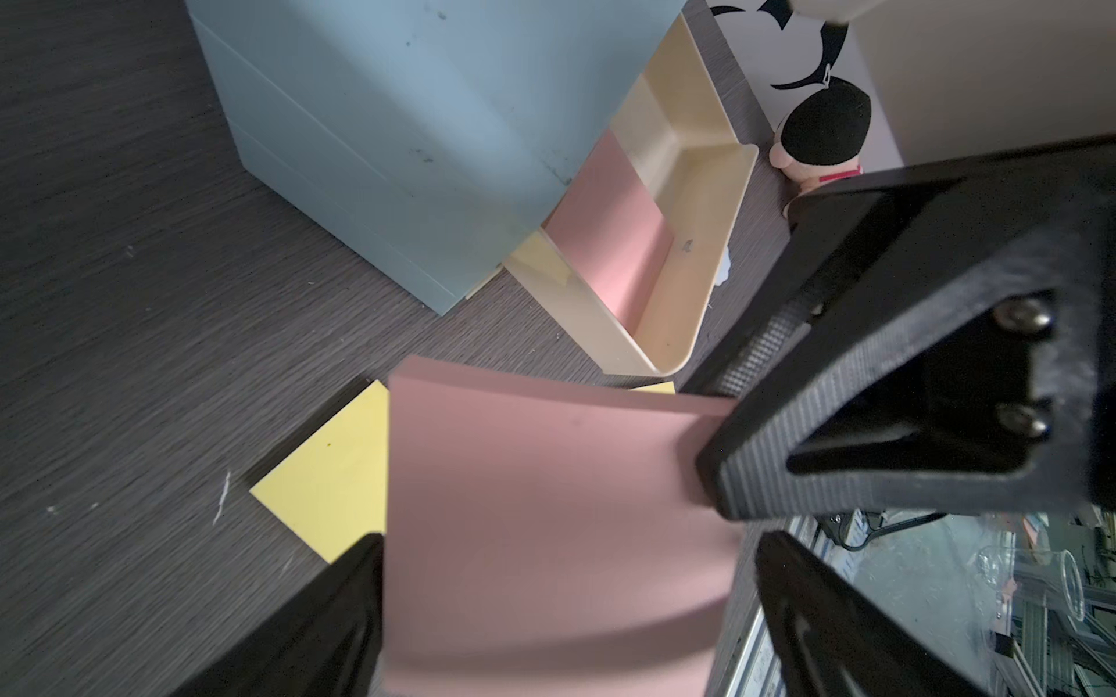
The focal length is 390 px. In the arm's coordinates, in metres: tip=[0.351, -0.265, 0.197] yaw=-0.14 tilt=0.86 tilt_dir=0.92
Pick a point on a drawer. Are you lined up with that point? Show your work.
Drawer: at (387, 121)
Where the gripper would land if it went straight down: (425, 488)
Offset right in the image ≈ -0.050 m
Offset up in the image ≈ 0.120 m
Image right, in the arm's axes = (cos(yaw), sin(yaw)) = (cos(-0.14), sin(-0.14)) = (0.990, -0.140)
Image up, in the arm's axes = (-sin(yaw), cos(yaw)) = (0.140, 0.990)
Move = offset right × image right + offset up × image up = -0.050 × (0.990, -0.140) + 0.120 × (0.140, 0.990) = (-0.033, 0.126) m
New position = tip + move = (0.351, -0.265) + (-0.033, 0.126) = (0.318, -0.139) m
Distance to move = √((-0.033)² + 0.126²) = 0.130 m
Lined up (within 0.02 m)? 0.130 ≥ 0.02, so no
